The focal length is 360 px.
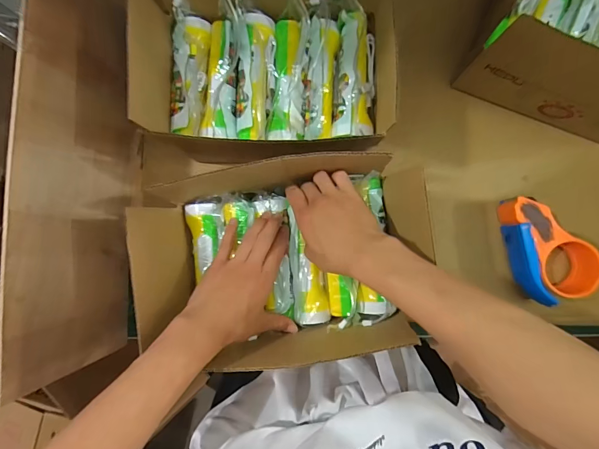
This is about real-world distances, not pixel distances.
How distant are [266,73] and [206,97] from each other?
0.08 m

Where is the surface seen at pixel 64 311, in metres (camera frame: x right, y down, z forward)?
(-0.300, 0.111, 0.462)

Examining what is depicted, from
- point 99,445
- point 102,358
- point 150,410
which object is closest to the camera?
point 99,445

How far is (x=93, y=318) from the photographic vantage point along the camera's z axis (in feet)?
1.68

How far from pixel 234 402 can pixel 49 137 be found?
0.39 meters

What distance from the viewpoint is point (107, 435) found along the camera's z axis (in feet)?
0.92

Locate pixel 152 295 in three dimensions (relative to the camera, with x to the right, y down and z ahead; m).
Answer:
(-0.164, 0.079, 0.403)

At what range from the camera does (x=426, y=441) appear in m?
0.23

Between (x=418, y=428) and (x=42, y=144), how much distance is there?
1.568 ft

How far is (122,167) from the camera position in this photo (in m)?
0.58

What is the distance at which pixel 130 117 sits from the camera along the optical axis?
389 mm

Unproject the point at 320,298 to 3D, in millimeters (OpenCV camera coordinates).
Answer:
(26, 95, 464)

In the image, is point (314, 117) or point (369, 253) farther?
point (314, 117)

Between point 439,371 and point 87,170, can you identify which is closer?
point 439,371

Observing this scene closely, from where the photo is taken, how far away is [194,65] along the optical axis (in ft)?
1.53

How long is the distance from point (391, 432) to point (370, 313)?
0.19m

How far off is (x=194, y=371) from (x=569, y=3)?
23.56 inches

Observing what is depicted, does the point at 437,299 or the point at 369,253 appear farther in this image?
the point at 369,253

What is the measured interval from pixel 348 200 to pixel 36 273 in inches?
14.60

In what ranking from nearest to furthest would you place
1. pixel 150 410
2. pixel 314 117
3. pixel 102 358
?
pixel 150 410
pixel 314 117
pixel 102 358

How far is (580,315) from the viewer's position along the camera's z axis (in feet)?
1.78

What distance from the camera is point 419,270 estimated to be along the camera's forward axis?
12.43 inches

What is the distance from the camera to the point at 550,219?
48.8 cm
